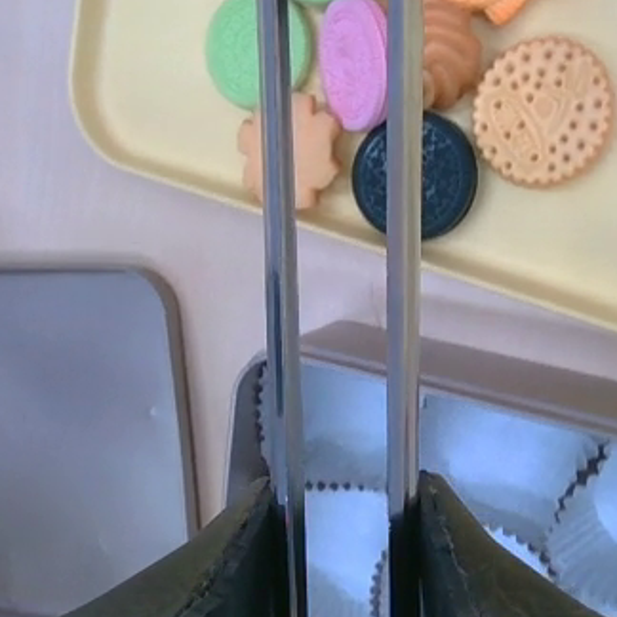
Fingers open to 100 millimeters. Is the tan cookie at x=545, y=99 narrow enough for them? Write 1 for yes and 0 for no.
1

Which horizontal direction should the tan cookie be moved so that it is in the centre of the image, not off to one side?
left

